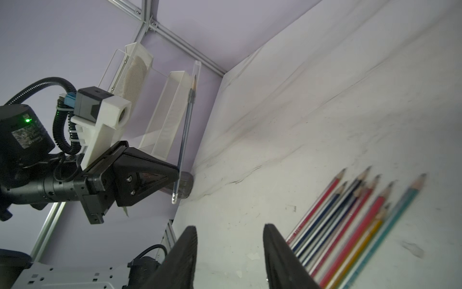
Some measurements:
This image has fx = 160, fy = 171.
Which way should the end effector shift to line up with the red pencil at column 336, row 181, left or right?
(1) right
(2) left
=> 1
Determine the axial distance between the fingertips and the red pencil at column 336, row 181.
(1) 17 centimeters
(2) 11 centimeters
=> 2
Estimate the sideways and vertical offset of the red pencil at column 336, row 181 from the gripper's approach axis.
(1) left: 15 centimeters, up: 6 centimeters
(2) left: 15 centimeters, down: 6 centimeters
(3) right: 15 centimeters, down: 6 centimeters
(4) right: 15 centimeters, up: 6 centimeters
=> 3
